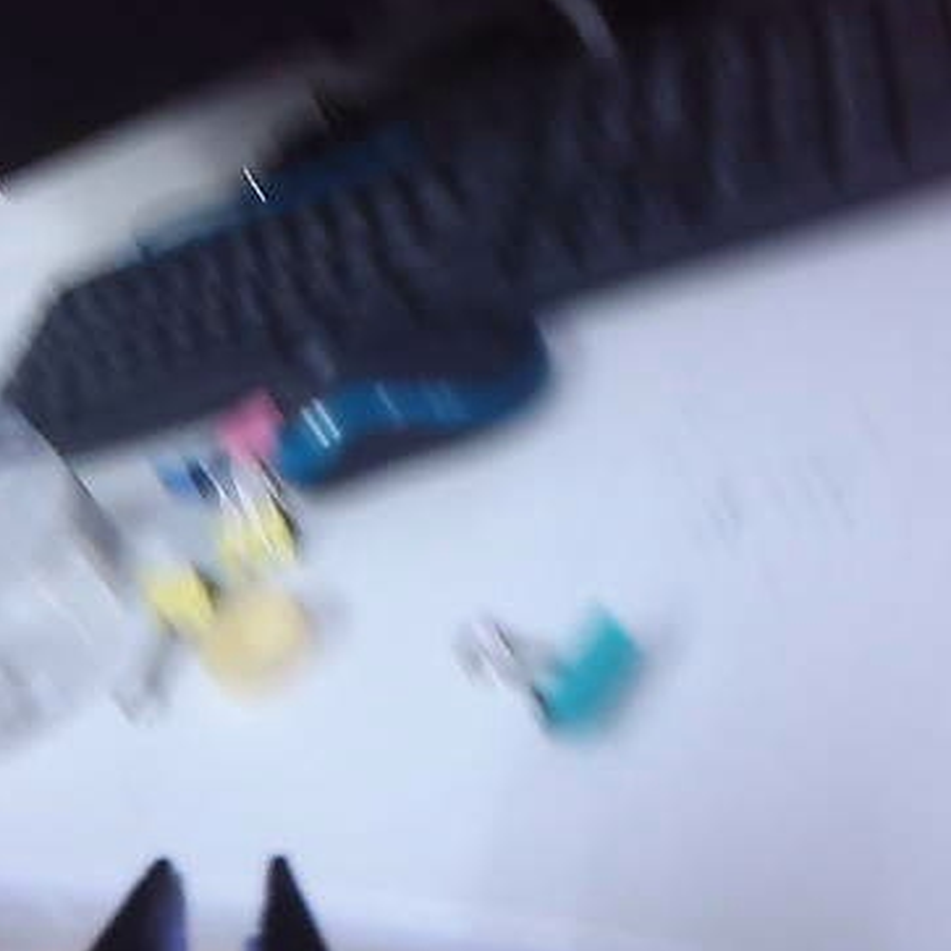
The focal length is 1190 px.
Q1. Range to the keyboard at (554, 179) (centimeters)?
A1. 43.8 cm.

Q2. What lateral offset separates the keyboard at (554, 179) from the gripper's fingertips (centimeters)?
A2. 8.0 cm right.

